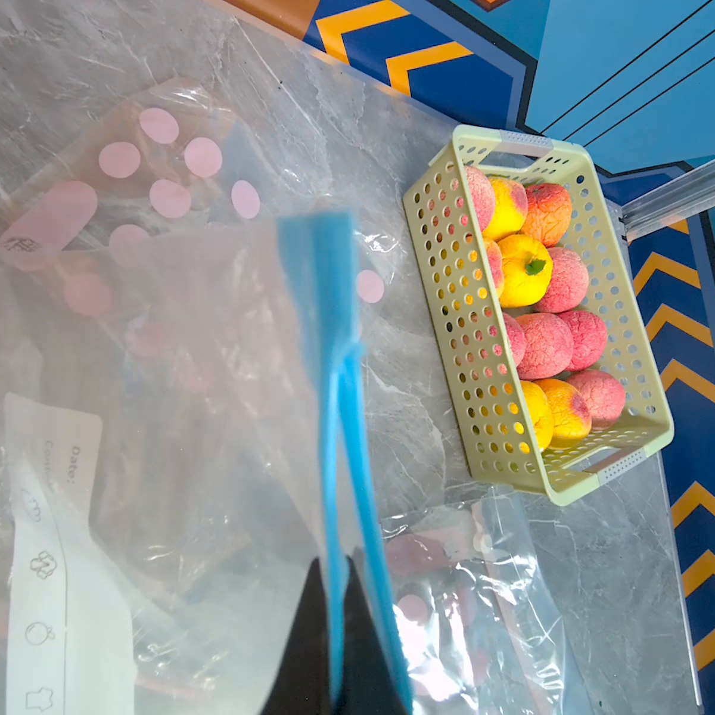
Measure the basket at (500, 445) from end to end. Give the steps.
True size ≈ 29.8 cm
Edge pixels: (479, 128), (585, 494)
Size in pixels = √((585 − 479)² + (494 − 128)²) = 381 px
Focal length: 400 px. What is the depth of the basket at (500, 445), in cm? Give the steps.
Depth = focal length × true size ÷ size in pixels = 400 × 29.8 ÷ 381 = 31.3 cm
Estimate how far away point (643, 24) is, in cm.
39.2
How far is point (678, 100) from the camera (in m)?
0.47
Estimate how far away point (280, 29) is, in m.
0.40
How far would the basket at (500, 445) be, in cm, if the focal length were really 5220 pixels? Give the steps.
Depth = focal length × true size ÷ size in pixels = 5220 × 29.8 ÷ 381 = 408.3 cm
